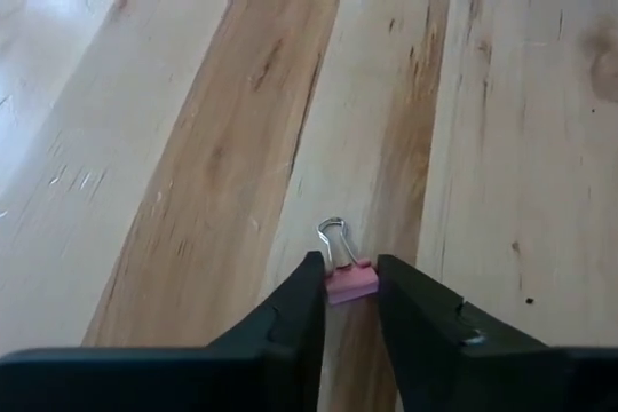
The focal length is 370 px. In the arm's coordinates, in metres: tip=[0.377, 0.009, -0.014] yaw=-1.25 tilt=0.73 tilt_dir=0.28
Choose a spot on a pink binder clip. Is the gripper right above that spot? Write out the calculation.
Pink binder clip: at (350, 280)
Where the gripper would land: (358, 273)
Error right in the image ≈ -0.003 m
Error up in the image ≈ -0.002 m
Image right, in the arm's axes = (cos(yaw), sin(yaw)) = (cos(-1.25), sin(-1.25)) = (0.315, -0.949)
Image up, in the arm's axes = (-sin(yaw), cos(yaw)) = (0.949, 0.315)
Move = error right × image right + error up × image up = -0.003 × (0.315, -0.949) + (-0.002) × (0.949, 0.315) = (-0.003, 0.002) m
New position = tip + move = (0.377, 0.009) + (-0.003, 0.002) = (0.374, 0.011) m
Distance to move = √((-0.003)² + 0.002²) = 0.004 m
Lined up (within 0.02 m)? 0.004 < 0.02, so yes
